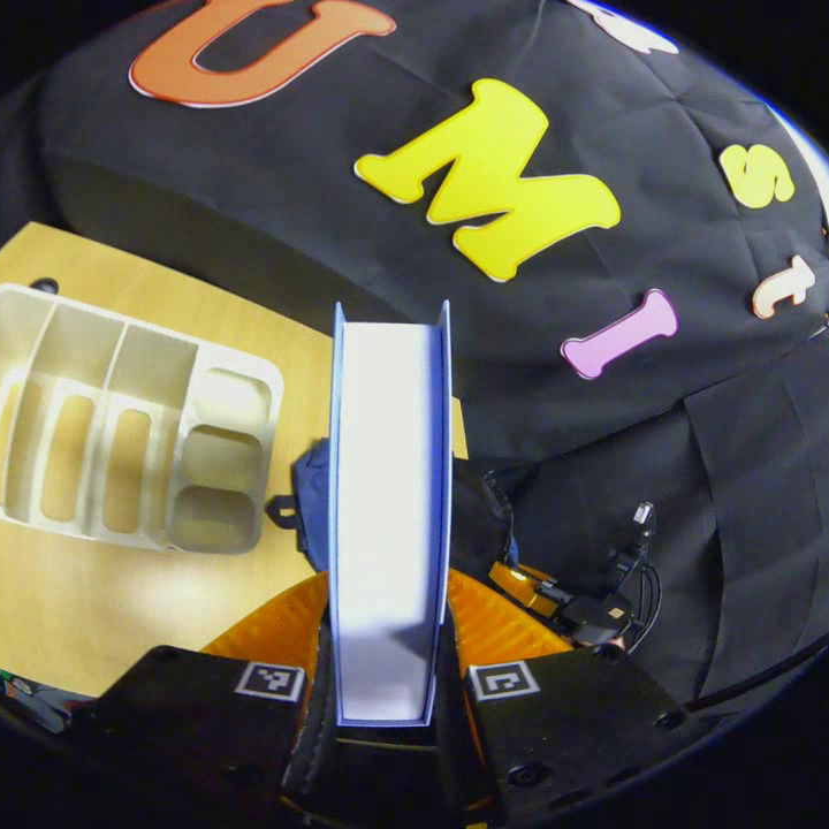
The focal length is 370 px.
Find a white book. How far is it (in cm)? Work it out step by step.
Pixel: (392, 358)
Opposite edges: (329, 514), (449, 514)
Size in pixels = 449 - 329 = 120 px
Physical size ≈ 3.9 cm
Distance from the camera = focal length · physical size / size in pixels = 370 · 3.9 / 120 = 12.0 cm
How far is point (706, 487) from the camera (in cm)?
76.7
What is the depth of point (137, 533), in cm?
36.6
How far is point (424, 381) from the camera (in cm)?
12.5
